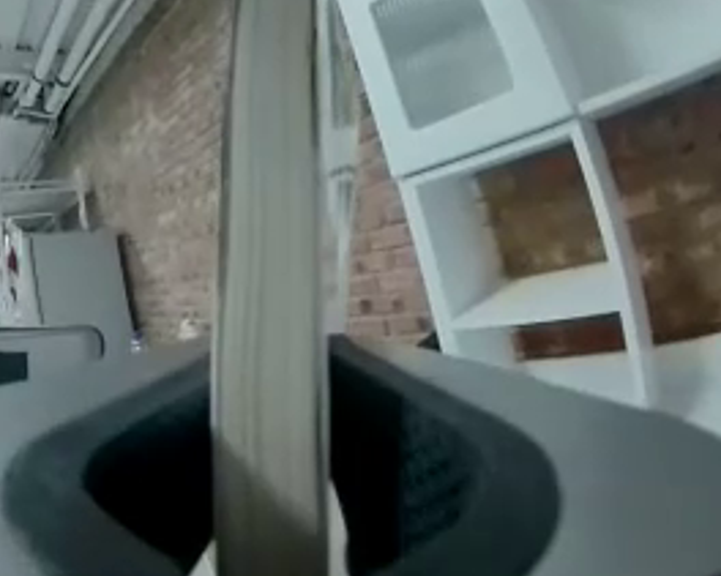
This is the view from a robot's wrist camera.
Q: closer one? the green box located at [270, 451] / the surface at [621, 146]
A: I can't tell, because I don't see any green box.
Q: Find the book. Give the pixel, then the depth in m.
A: [274, 342], 0.07 m
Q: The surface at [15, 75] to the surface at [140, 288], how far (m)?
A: 1.76 m
